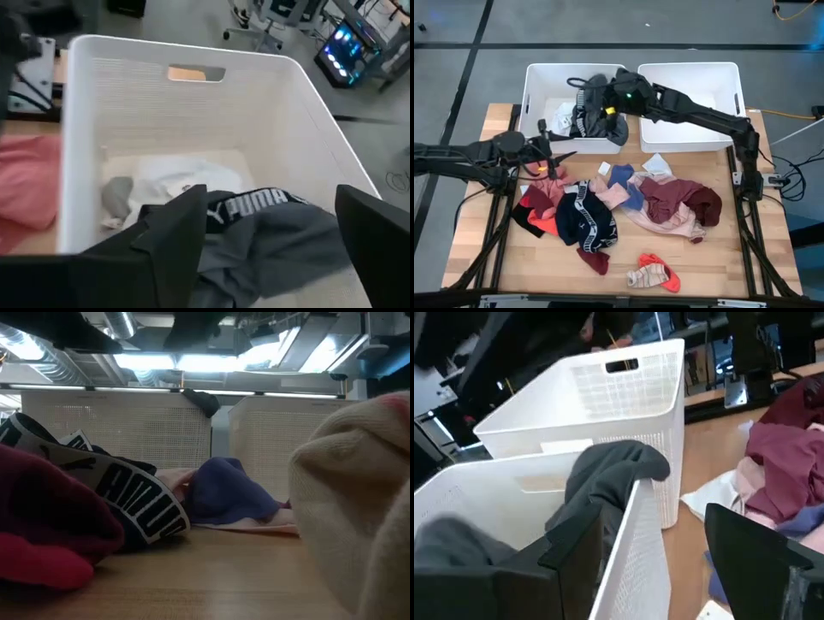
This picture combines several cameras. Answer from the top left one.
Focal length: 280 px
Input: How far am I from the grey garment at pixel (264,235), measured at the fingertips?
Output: ~8.2 inches.
